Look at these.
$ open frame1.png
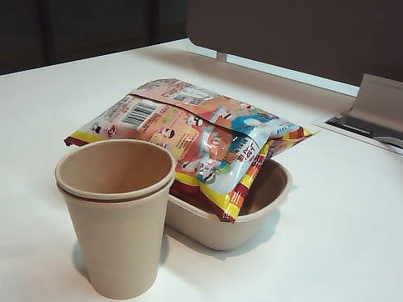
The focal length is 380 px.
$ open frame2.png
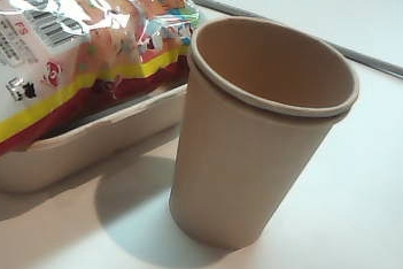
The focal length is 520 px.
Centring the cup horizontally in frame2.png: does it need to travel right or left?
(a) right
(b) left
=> b
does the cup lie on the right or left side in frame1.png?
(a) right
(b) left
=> b
